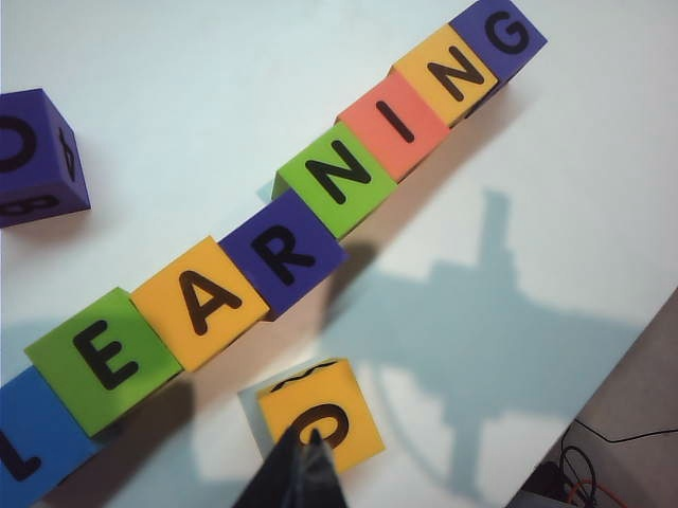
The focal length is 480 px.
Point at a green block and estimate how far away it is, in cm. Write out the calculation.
Location: (102, 360)
Edges: (72, 317), (135, 404)
Size in pixels = √((135 − 72)² + (404 − 317)²) = 107 px
Real size ≈ 5.0 cm
Distance from the camera = focal length × real size ÷ size in pixels = 480 × 5.0 ÷ 107 = 22.4 cm
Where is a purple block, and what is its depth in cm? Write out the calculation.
Location: (40, 169)
Edges: (17, 92), (45, 217)
Size in pixels = √((45 − 17)² + (217 − 92)²) = 128 px
Real size ≈ 6.9 cm
Distance from the camera = focal length × real size ÷ size in pixels = 480 × 6.9 ÷ 128 = 25.9 cm
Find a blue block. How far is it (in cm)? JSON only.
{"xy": [43, 443], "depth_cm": 21.6}
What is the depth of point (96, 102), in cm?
30.2
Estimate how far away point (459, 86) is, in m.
0.272
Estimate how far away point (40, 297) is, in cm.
27.5
